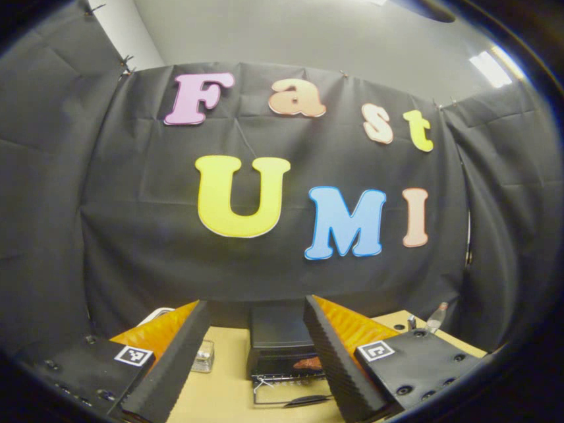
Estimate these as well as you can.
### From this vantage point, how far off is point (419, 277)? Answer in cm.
85.5 centimeters.

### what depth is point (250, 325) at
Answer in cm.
50.7 centimeters.

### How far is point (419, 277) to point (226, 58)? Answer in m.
2.857 meters.

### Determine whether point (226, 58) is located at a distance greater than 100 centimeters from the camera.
Yes.

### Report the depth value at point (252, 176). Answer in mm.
777 millimeters.

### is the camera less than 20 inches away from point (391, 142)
No.

